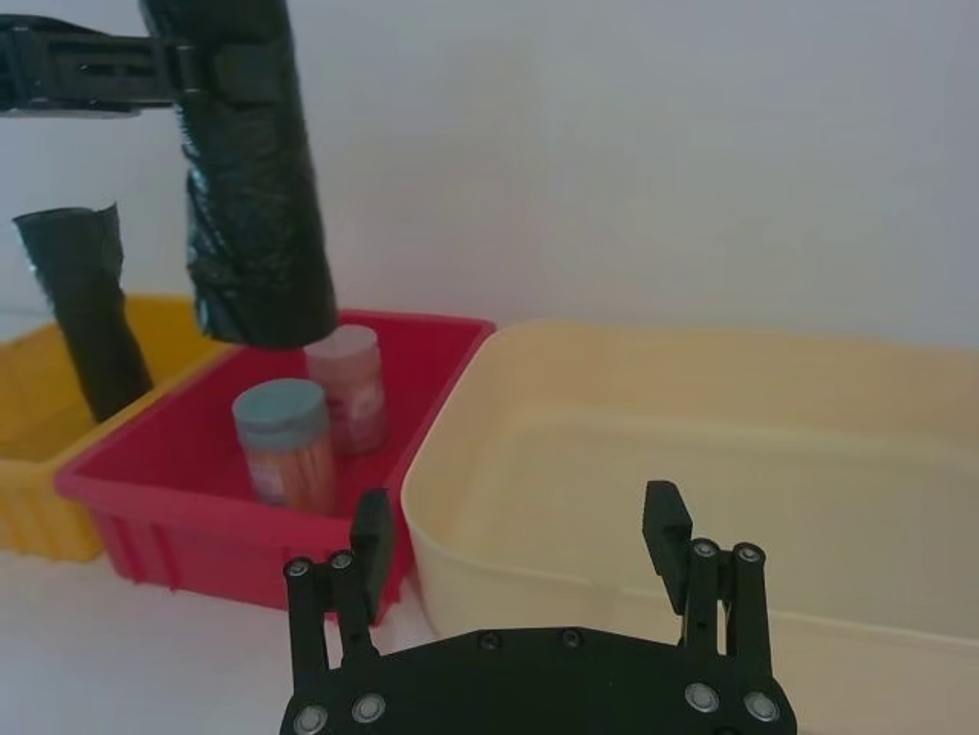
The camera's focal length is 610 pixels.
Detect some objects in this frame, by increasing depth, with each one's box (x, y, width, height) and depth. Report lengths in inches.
red plastic bin: [57, 312, 437, 296]; 11.2 in
small jar: [233, 378, 104, 136]; 12.7 in
small jar: [306, 325, 81, 130]; 15.4 in
beige plastic bin: [404, 322, 575, 413]; 16.1 in
yellow plastic bin: [0, 297, 228, 265]; 18.5 in

